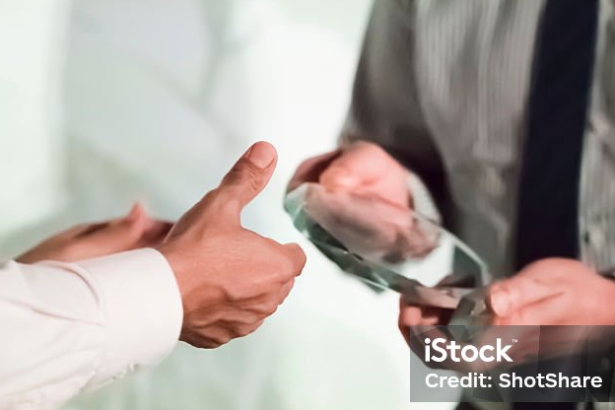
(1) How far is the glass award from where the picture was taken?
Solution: Around 95.0 centimeters
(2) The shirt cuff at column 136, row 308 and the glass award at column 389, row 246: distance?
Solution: Around 21.8 centimeters
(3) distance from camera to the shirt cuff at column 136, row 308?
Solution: Around 83.3 centimeters
